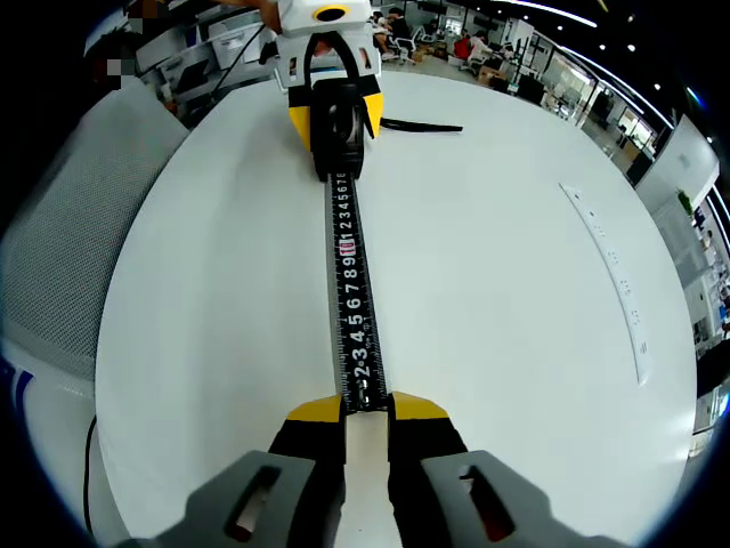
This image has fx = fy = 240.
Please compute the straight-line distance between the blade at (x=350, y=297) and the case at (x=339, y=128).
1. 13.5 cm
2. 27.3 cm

1

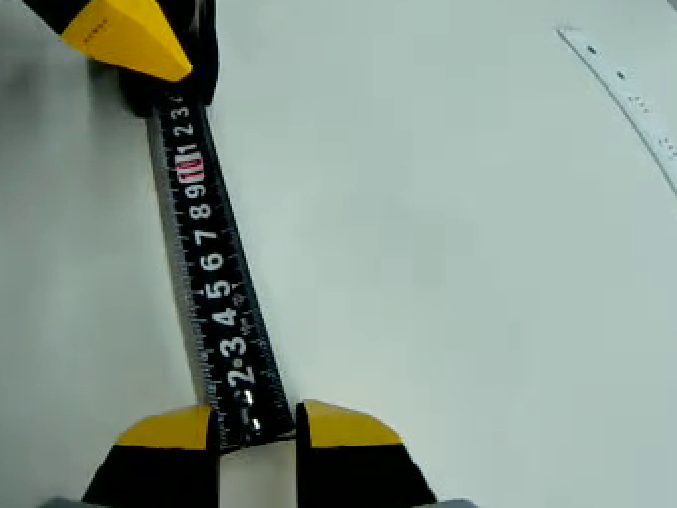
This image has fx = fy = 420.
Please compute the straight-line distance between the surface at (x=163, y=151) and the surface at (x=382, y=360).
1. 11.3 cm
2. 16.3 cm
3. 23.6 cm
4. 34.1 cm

1

